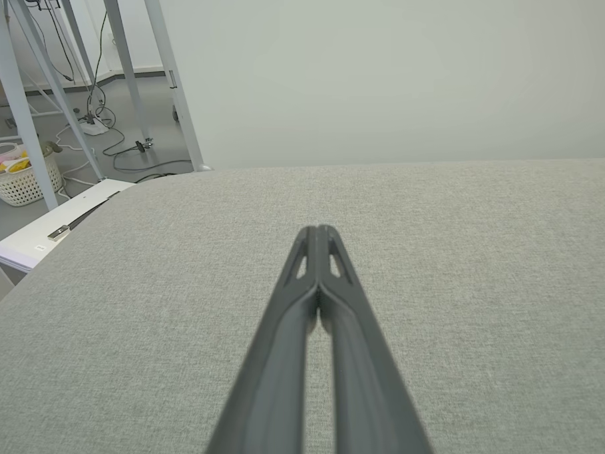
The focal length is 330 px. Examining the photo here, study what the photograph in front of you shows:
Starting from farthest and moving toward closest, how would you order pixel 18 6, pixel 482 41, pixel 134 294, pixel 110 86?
pixel 110 86 → pixel 18 6 → pixel 482 41 → pixel 134 294

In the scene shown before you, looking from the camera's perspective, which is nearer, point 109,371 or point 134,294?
point 109,371

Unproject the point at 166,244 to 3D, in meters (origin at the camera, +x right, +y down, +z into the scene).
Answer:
(-0.144, 0.018, 0.345)

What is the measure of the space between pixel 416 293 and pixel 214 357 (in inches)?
6.36

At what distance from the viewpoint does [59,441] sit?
0.202 metres

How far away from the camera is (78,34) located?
75.62 inches

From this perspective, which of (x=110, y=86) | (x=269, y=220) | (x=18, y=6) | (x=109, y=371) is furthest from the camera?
(x=110, y=86)

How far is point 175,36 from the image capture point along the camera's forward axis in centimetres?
59.9

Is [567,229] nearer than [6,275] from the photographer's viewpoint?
Yes

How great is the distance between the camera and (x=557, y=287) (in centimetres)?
25.0

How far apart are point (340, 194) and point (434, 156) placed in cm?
37.8

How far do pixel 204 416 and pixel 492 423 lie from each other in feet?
0.573

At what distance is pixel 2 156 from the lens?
1241 mm

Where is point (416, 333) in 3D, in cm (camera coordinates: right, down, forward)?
(8.2, 7.6, 23.3)

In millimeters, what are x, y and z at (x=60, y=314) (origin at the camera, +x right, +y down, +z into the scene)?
(-212, 77, 284)

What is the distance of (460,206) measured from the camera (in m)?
0.345

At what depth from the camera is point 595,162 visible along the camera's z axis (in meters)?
0.429

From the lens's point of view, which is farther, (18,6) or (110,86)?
(110,86)

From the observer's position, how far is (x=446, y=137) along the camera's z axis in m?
0.641

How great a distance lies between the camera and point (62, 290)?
31.0 cm

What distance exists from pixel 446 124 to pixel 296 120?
30.0cm

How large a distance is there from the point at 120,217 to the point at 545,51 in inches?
28.12

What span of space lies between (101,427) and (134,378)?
34 millimetres
